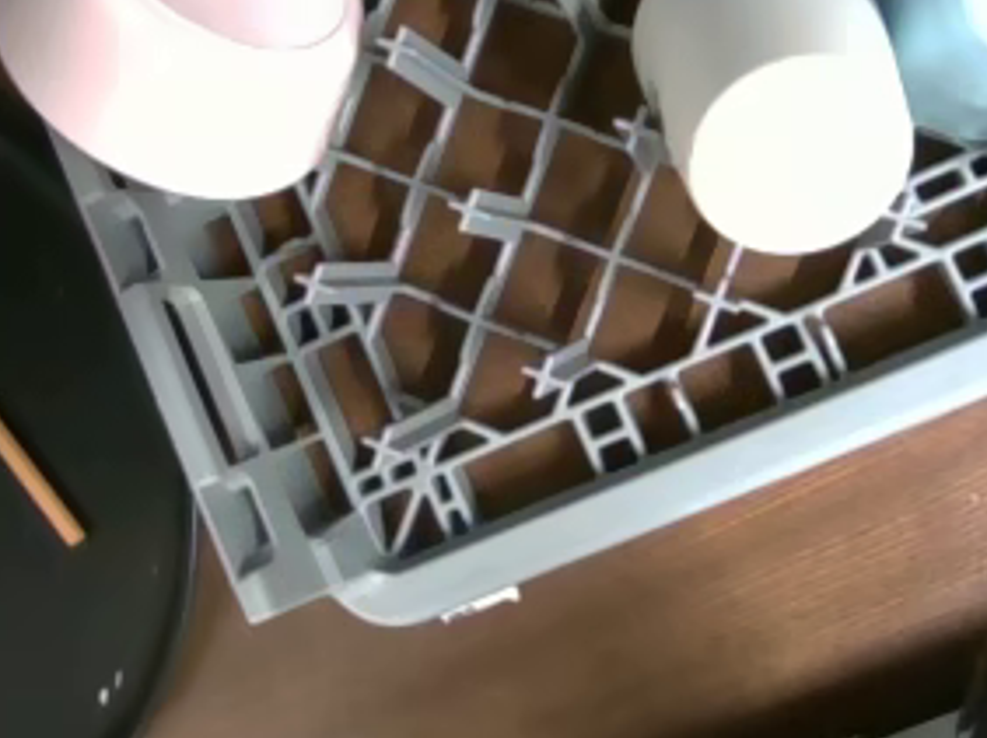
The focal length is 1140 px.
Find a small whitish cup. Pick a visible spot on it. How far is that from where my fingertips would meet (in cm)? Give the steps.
Where the fingertips would meet: at (442, 677), depth ≈ 9.5 cm
Small whitish cup: at (761, 40), depth ≈ 28.9 cm
Ahead = object depth − fingertip depth = 28.9 − 9.5 = 19.4 cm
Right of the fingertips ≈ 8.1 cm
Down from the fingertips ≈ -9.1 cm
Straight-line distance = √(ahead² + right² + down²) = √(19.4² + 8.1² + (-9.1)²) = 22.9 cm
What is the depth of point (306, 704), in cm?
44.5
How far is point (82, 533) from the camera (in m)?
0.464
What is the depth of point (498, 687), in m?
0.425
